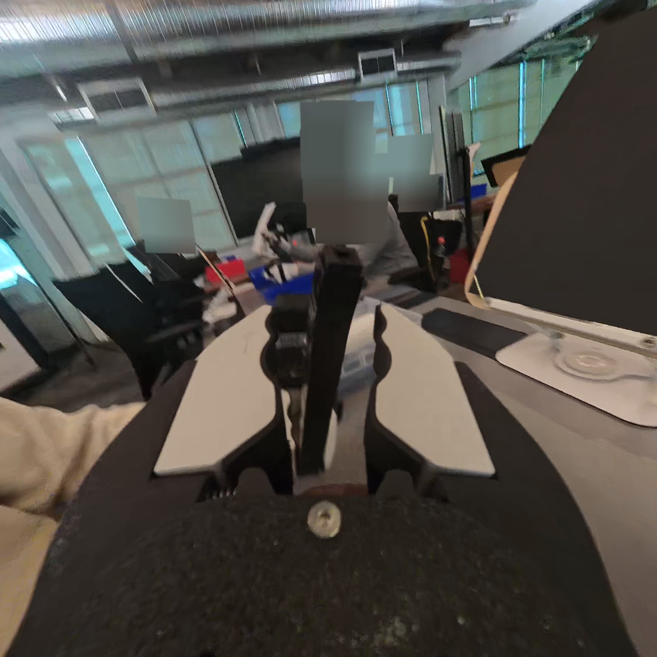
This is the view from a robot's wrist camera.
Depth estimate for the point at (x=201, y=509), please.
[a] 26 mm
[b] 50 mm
b
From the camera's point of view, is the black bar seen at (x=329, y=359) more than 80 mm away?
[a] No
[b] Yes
b
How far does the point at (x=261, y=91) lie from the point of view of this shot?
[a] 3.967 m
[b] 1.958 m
a
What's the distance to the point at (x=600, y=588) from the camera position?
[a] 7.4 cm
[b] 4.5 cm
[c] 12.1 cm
b
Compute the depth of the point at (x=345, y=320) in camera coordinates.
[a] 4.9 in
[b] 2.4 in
a
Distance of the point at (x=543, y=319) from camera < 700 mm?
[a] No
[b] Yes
b
